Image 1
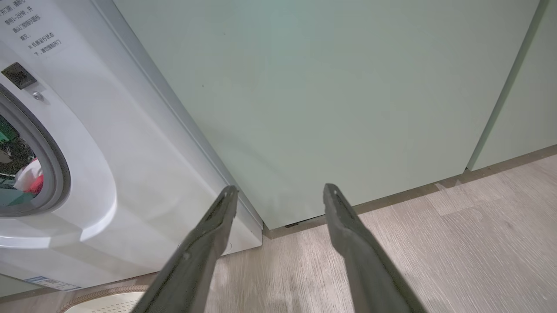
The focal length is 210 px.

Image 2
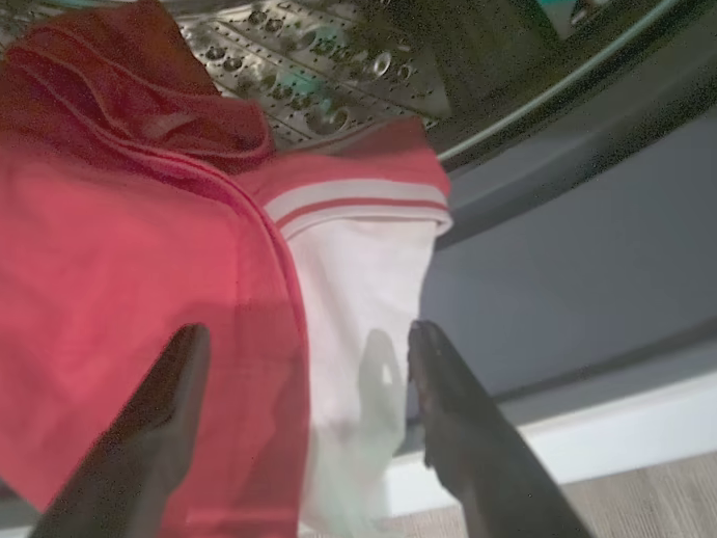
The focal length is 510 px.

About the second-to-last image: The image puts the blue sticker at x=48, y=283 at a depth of 50.1 centimeters.
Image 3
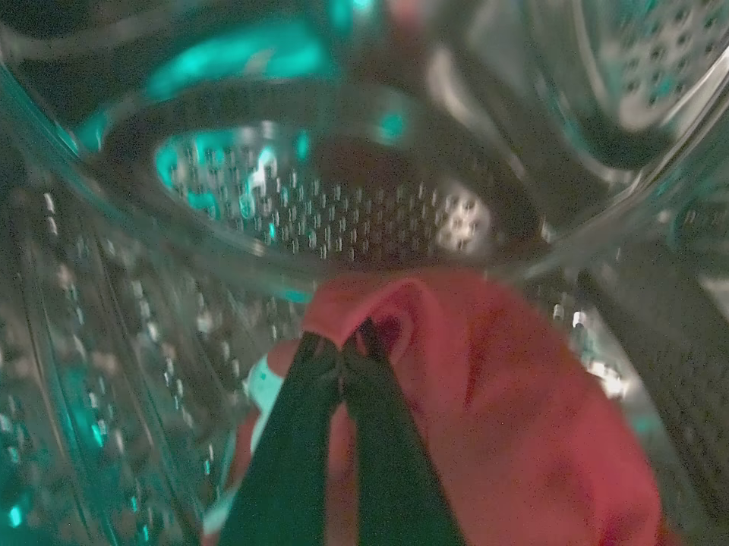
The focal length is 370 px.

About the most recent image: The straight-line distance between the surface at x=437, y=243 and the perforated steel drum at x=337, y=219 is 8.9 centimeters.
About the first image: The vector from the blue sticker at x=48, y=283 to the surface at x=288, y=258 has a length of 62.4 centimeters.
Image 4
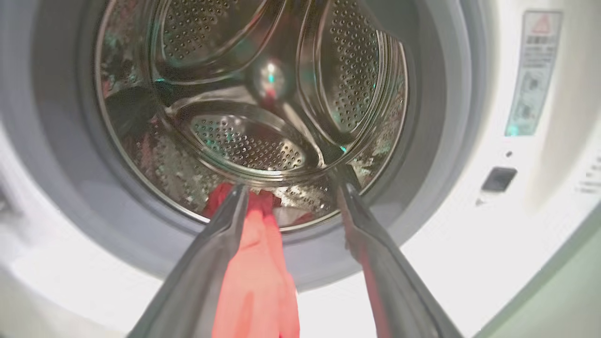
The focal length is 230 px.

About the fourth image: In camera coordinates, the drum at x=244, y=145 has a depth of 55.9 centimeters.
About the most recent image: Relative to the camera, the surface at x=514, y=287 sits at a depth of 23.2 centimeters.
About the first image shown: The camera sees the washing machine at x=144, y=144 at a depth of 24.8 centimeters.
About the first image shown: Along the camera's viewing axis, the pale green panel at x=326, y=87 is 23.6 centimeters out.
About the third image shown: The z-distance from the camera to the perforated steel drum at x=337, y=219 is 31.7 centimeters.
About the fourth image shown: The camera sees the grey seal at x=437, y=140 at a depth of 17.0 centimeters.
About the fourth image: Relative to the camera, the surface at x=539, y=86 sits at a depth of 14.8 centimeters.
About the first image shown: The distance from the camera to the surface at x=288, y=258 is 47.1 centimeters.
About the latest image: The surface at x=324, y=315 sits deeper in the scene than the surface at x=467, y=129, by 11.4 centimeters.
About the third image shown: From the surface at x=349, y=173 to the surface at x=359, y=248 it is 7.5 centimeters.
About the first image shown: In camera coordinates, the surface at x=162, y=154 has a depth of 26.1 centimeters.
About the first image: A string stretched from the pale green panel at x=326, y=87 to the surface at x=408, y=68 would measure 9.5 centimeters.
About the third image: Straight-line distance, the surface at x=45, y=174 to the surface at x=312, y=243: 20.0 centimeters.
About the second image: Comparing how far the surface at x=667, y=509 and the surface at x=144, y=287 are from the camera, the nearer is the surface at x=144, y=287.
